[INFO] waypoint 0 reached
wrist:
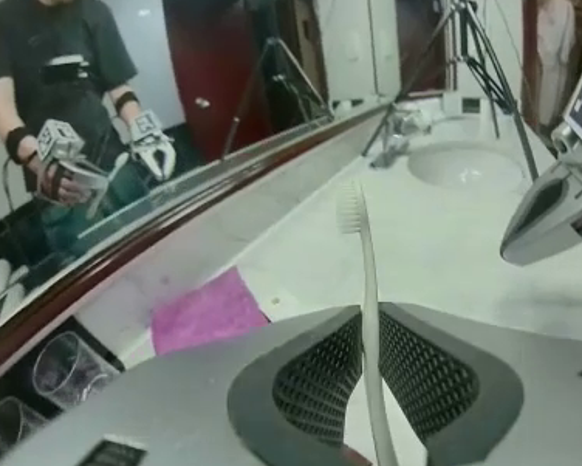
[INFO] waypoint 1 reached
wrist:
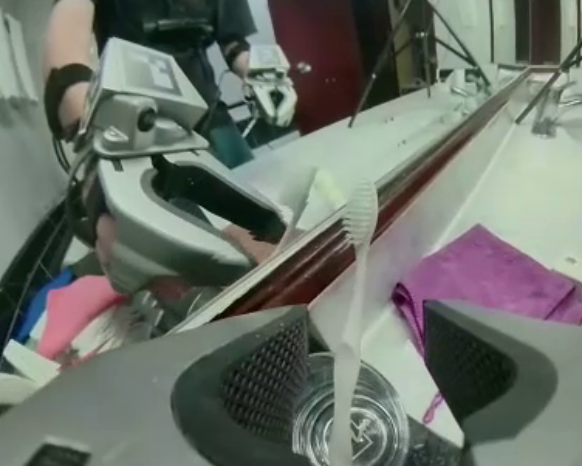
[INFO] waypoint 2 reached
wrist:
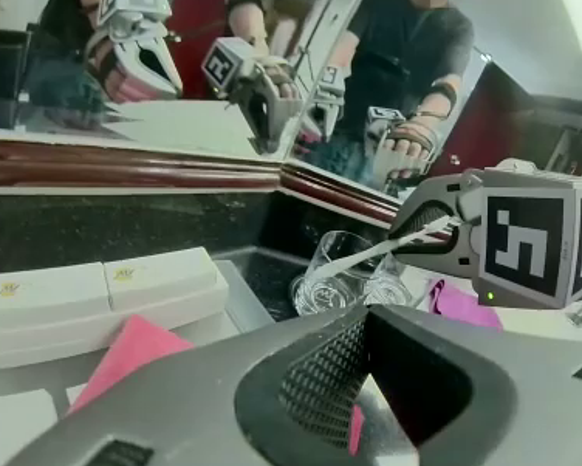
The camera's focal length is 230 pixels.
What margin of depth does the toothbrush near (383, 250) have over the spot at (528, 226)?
166 mm

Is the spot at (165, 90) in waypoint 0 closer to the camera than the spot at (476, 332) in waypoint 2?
no

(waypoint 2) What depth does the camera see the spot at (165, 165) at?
201 mm

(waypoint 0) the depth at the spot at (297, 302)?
283 mm

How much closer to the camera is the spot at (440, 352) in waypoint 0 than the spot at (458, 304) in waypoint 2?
276 mm

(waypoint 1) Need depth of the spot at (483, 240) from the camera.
213 mm

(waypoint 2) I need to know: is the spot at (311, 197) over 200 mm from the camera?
yes

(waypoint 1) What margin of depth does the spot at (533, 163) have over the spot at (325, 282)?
131 mm

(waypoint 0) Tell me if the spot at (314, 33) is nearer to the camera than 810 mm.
no

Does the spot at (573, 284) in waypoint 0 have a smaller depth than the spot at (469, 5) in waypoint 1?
yes

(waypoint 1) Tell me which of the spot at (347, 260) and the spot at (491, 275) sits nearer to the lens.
the spot at (347, 260)

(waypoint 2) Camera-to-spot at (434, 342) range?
67 mm

